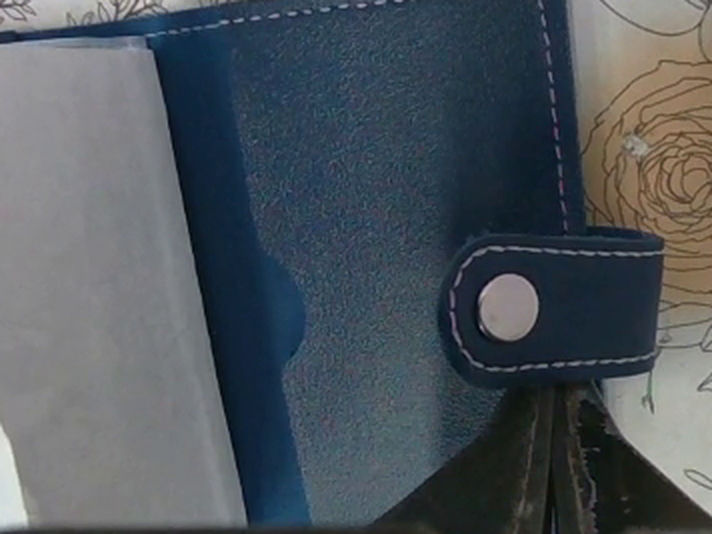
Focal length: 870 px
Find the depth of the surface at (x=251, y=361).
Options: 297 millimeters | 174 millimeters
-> 174 millimeters
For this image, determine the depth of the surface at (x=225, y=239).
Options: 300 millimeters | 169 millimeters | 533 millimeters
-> 169 millimeters
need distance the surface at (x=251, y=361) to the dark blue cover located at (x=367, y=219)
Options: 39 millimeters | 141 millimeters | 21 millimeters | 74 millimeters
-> 39 millimeters
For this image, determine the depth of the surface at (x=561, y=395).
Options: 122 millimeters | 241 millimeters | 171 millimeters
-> 122 millimeters
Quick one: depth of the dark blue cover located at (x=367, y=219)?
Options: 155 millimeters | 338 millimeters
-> 155 millimeters
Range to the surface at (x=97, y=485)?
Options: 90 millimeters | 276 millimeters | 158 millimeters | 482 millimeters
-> 158 millimeters
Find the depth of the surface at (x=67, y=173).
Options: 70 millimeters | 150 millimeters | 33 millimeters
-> 150 millimeters
